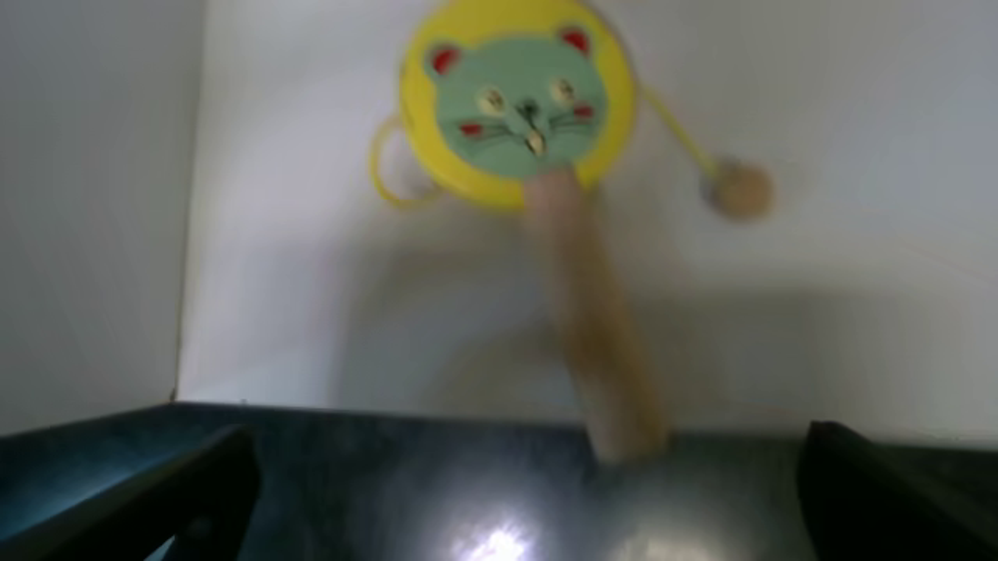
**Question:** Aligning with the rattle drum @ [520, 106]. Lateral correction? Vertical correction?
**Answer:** 0.4 centimeters to the right, 5.8 centimeters up

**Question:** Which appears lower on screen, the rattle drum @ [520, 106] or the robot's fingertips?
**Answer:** The robot's fingertips

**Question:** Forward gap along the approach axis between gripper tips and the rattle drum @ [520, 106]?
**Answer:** Roughly 4.7 centimeters

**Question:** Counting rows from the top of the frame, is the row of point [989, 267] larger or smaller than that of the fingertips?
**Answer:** Smaller

